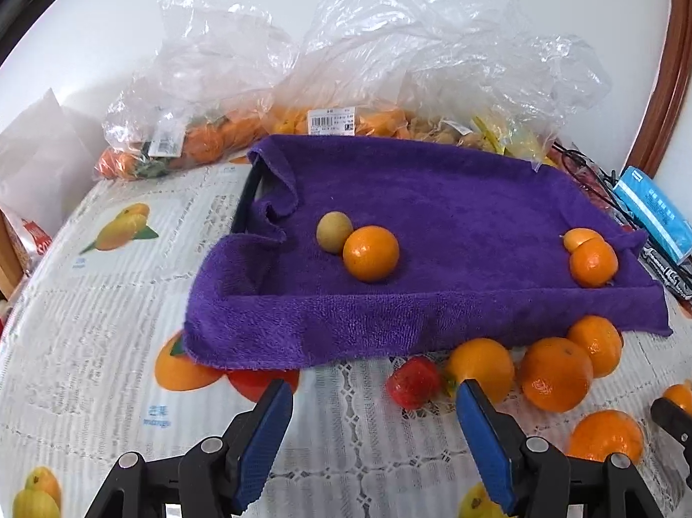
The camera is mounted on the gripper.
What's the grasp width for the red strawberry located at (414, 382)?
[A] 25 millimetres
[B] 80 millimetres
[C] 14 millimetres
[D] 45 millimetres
A
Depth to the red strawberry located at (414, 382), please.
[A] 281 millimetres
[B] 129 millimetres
B
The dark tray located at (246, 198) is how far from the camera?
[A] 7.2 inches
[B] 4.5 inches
A
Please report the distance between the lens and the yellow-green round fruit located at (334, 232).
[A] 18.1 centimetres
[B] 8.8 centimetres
A
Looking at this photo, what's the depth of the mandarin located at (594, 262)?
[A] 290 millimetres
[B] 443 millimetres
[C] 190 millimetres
C
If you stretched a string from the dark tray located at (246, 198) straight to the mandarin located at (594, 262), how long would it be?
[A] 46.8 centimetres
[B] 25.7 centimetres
B
